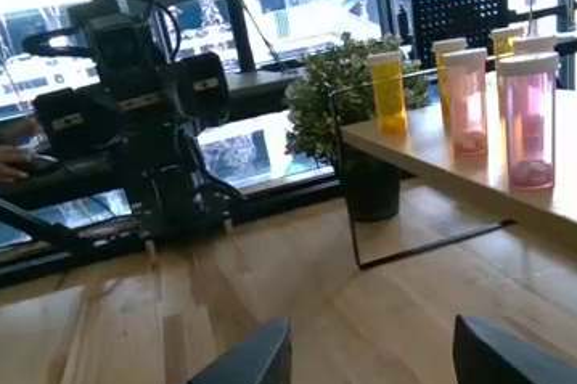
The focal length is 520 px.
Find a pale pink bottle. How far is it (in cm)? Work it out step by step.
Position in the image: (526, 71)
Endpoints: (527, 55), (527, 188)
Size in pixels = 188 - 55 = 133 px
True size ≈ 6.4 cm
Distance from the camera = focal length * true size / size in pixels = 520 * 6.4 / 133 = 25.0 cm
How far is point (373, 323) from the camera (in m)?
0.448
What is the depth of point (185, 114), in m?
0.563
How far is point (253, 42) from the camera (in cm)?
144.1
